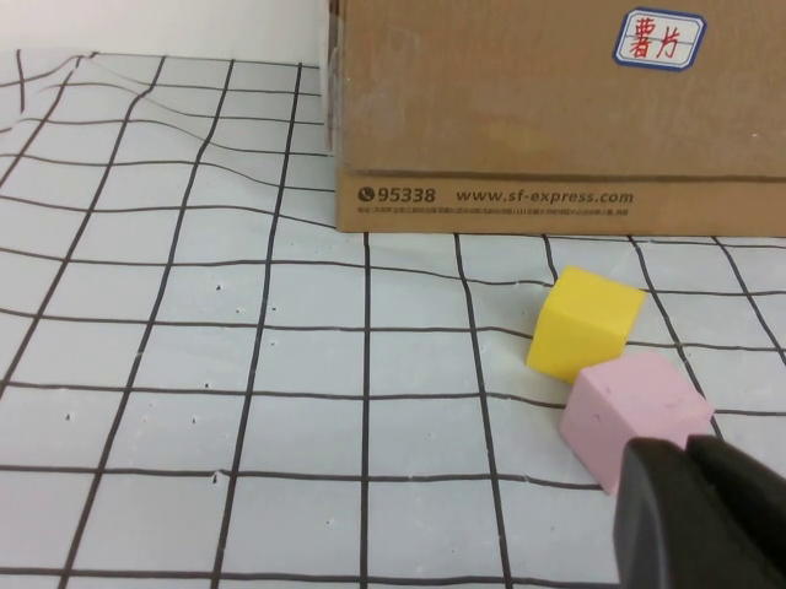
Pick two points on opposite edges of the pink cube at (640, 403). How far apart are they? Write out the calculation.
Physical span: about 4.9 cm
Edge pixels: (572, 449), (681, 376)
Span in pixels = sqrt((681 - 572)^2 + (449 - 376)^2) = 131 px
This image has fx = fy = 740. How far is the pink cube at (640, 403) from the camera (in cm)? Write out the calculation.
Distance = focal length * physical span / span in pixels = 740 * 4.9 / 131 = 27.7 cm
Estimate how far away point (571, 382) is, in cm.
31.9
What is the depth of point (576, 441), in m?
0.289
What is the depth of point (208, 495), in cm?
26.8
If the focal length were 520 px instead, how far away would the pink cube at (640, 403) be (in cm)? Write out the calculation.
Distance = focal length * physical span / span in pixels = 520 * 4.9 / 131 = 19.5 cm
